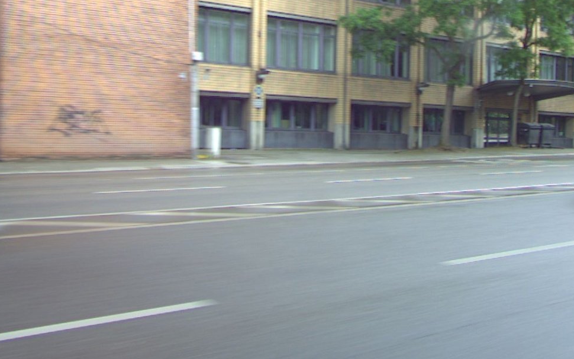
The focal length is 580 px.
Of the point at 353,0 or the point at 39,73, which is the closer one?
the point at 39,73

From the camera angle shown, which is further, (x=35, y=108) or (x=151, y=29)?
(x=151, y=29)

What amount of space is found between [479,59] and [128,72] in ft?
89.5

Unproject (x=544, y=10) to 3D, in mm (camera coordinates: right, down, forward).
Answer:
(12303, -7896, 29402)

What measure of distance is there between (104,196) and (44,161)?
31.8 ft

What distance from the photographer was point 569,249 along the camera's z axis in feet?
23.6

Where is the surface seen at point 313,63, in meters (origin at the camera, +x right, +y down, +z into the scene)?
(1.50, -6.31, 33.13)

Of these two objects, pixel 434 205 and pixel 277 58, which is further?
pixel 277 58

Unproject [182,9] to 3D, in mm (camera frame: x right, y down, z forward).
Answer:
(-4100, -6408, 22112)

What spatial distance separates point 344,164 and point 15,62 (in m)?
11.5

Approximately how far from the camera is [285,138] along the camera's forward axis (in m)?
31.9

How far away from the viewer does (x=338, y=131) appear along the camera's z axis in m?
33.6

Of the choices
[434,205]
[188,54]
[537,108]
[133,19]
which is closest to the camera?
[434,205]

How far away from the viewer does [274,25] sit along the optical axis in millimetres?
30864

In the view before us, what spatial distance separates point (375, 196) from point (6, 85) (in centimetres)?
1379

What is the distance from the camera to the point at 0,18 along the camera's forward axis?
18134 mm

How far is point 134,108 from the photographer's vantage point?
2138 cm

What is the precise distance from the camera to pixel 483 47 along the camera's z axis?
42201mm

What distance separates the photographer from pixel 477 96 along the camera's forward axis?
40471 mm

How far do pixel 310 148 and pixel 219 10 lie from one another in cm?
829

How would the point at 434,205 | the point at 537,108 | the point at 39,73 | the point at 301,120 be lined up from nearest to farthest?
the point at 434,205 < the point at 39,73 < the point at 301,120 < the point at 537,108

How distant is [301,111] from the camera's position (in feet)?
109

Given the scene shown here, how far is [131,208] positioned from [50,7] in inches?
529
